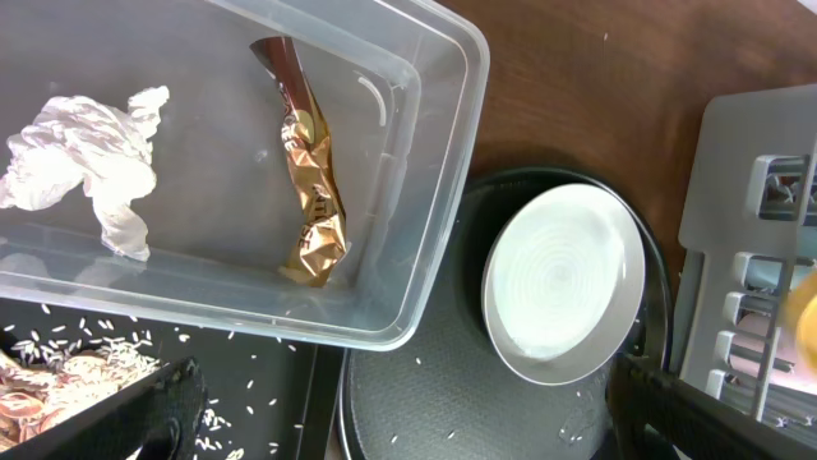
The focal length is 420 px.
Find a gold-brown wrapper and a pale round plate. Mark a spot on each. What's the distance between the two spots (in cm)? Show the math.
Gold-brown wrapper: pixel (319, 251), depth ~ 27.8 cm
Pale round plate: pixel (563, 283), depth ~ 39.9 cm
Gap in the image plane ~ 21.2 cm
Depth gap = 39.9 - 27.8 = 12.1 cm
Distance = sqrt(gap in the image plane**2 + depth gap**2) = sqrt(21.2**2 + 12.1**2) = 24.4 cm
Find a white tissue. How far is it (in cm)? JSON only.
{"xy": [83, 145], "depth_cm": 21.0}
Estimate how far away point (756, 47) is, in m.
0.49
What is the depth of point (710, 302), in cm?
42.3
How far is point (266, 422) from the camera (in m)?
0.30
